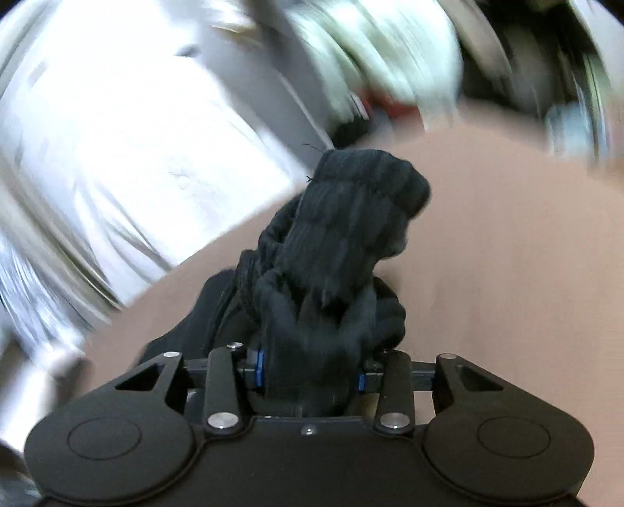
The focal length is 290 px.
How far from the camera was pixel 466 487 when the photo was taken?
0.04m

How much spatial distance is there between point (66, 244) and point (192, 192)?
97.5 cm

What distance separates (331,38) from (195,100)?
0.42 meters

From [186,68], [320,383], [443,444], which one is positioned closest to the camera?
[443,444]

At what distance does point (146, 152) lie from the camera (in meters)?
0.72

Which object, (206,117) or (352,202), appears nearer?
(352,202)

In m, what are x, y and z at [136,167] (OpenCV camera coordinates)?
(-0.518, -0.312, 0.736)

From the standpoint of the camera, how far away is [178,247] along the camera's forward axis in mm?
837

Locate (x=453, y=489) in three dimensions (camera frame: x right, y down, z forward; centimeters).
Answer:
(2.5, 3.8, 3.6)

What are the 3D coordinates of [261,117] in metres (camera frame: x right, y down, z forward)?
(-0.151, -0.489, 0.839)

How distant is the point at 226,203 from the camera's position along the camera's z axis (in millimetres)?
798

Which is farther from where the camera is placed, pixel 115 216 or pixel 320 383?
pixel 115 216

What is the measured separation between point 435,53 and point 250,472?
3.024 feet

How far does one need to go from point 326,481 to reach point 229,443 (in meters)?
0.02

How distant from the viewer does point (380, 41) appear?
63.1 cm

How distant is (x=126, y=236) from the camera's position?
2.747ft

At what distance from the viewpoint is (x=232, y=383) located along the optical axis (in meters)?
0.07

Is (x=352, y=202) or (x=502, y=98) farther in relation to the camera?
(x=502, y=98)

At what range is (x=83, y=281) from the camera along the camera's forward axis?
45.86 inches

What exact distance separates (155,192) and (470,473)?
91.8cm

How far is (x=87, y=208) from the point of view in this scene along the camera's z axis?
32.50 inches

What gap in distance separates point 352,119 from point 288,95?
0.679 feet

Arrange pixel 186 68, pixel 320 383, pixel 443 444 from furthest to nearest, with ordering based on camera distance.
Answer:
pixel 186 68 → pixel 320 383 → pixel 443 444
